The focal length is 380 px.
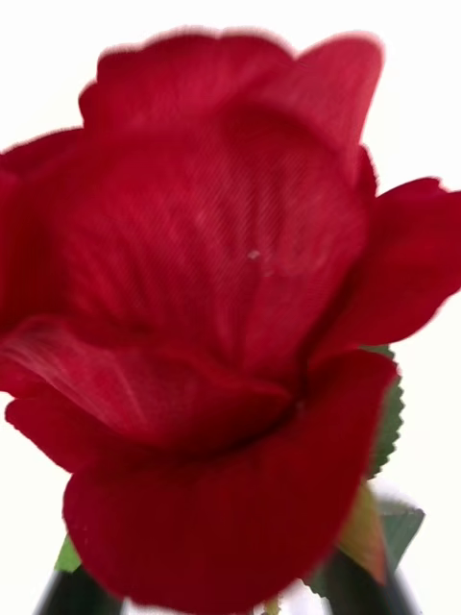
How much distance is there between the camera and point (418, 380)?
126 millimetres

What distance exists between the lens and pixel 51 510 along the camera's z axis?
11.5cm

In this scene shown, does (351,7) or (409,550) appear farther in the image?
(409,550)

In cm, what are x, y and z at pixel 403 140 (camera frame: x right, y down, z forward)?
(5.2, -4.9, 11.0)

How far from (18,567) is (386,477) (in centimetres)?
12.5

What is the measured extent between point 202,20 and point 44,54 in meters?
0.040

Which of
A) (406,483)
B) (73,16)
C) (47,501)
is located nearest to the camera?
(73,16)

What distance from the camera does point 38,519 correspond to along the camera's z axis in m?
0.115

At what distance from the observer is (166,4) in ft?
0.307

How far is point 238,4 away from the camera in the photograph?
3.78 inches

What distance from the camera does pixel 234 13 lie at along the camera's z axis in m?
0.096

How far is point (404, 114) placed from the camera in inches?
4.26

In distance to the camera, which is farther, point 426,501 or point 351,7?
point 426,501

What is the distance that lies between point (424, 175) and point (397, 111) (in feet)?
0.066

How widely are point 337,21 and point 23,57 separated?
0.082m

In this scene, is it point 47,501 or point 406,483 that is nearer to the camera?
point 47,501

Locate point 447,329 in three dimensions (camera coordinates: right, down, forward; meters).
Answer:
(0.073, 0.007, 0.124)

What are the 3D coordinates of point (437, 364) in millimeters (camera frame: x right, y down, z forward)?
(71, 19, 126)

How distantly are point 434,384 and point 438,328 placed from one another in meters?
0.020

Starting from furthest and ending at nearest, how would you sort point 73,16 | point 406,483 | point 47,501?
point 406,483 → point 47,501 → point 73,16

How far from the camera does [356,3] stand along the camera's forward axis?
100 millimetres

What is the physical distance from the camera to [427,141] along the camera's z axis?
0.364 feet

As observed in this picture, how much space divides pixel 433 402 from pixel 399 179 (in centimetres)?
7.6
